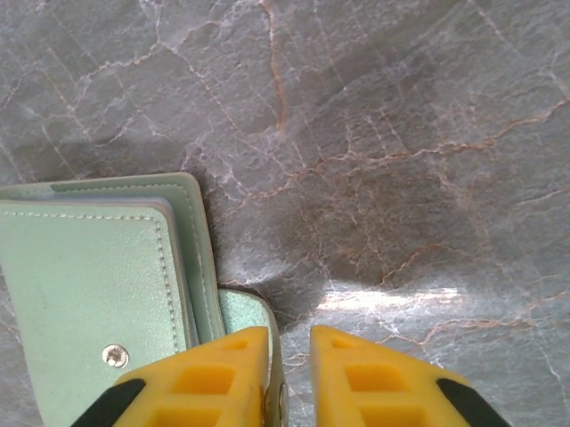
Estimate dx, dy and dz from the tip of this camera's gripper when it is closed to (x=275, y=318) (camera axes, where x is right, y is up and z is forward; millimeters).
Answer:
(-5, -2, 27)

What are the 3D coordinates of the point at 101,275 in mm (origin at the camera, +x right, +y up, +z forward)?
(-56, -19, 103)

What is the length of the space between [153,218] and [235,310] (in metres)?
0.04

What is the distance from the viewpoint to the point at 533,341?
0.10 metres

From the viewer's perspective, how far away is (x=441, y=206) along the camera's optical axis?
96 millimetres

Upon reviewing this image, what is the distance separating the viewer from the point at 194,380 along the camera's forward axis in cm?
7.0

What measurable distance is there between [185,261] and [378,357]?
6.6 cm

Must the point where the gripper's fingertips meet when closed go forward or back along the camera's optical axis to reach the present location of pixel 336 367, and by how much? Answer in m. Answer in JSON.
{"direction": "back", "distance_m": 0.026}

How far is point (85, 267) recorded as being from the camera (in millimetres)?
104

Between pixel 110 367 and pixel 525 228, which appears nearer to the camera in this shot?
pixel 525 228

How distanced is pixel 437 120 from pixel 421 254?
38 millimetres

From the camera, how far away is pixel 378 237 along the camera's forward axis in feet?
0.34

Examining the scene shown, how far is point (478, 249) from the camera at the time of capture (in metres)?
0.10

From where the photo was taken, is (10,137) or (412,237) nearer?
(412,237)

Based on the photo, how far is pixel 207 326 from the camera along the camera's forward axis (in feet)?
0.39

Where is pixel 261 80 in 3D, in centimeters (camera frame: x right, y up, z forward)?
(-0.8, 3.6, 9.7)

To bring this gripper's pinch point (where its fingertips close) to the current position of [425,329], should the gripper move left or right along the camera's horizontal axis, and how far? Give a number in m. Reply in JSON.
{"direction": "right", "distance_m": 0.042}

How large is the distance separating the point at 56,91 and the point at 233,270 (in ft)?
0.27

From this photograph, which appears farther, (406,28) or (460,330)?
(460,330)

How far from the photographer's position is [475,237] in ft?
0.32

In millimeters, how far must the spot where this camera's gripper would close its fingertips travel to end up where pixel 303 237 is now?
31

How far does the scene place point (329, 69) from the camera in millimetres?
92

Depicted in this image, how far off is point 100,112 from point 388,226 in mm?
98

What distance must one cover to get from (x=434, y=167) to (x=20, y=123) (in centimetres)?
13.6

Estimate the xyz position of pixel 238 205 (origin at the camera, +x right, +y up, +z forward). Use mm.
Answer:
(-16, 1, 110)
